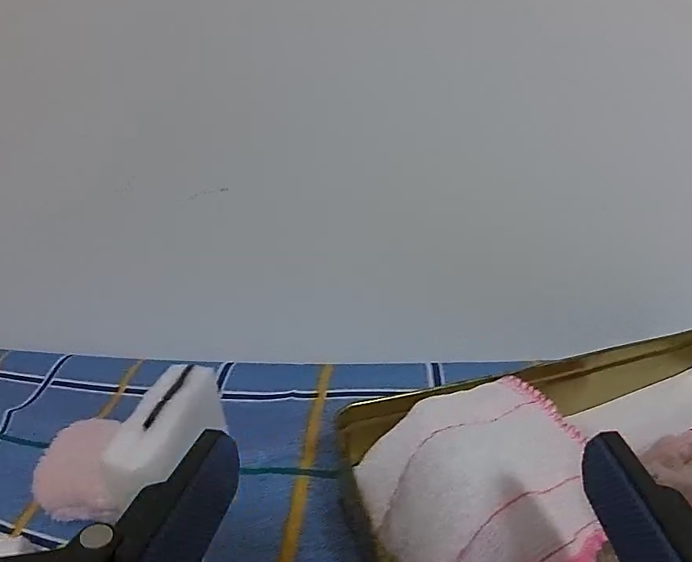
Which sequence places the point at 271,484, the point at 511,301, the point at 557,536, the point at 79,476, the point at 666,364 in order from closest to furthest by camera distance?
1. the point at 557,536
2. the point at 79,476
3. the point at 271,484
4. the point at 666,364
5. the point at 511,301

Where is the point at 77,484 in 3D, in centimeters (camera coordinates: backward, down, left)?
(-20.8, 10.1, 14.1)

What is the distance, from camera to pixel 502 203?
32.2 cm

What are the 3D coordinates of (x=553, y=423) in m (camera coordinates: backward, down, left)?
(-0.207, 0.067, -0.096)

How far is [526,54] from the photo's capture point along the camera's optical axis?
284 millimetres

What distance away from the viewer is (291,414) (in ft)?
1.02

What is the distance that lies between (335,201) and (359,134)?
0.05 meters

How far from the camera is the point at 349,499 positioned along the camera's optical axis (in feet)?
0.66

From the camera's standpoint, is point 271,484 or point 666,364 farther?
point 666,364

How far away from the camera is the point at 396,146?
1.041 feet

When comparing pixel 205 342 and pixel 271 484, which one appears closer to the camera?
pixel 271 484

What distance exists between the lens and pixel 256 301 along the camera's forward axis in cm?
36.5

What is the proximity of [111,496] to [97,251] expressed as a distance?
224 millimetres

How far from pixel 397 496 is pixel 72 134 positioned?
0.35 metres

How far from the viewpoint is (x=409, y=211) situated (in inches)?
13.04

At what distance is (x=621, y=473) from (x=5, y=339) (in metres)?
0.51

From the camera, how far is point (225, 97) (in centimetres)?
31.6
